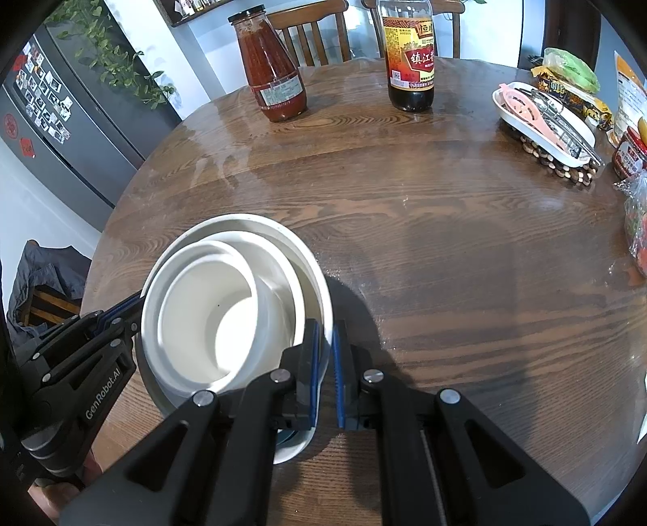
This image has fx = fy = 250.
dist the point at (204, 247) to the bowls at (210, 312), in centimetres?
5.0
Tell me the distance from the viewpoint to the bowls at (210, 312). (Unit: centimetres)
15.6
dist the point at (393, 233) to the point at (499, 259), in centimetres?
9.6
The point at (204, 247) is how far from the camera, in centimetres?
13.2
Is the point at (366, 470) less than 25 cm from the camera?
Yes
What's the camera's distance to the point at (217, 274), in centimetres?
14.3
